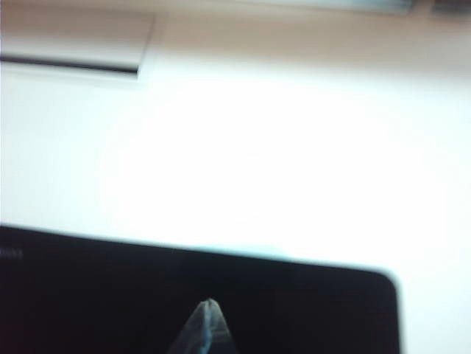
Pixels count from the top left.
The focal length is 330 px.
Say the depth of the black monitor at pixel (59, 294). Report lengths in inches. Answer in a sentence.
It's about 10.2 inches away.

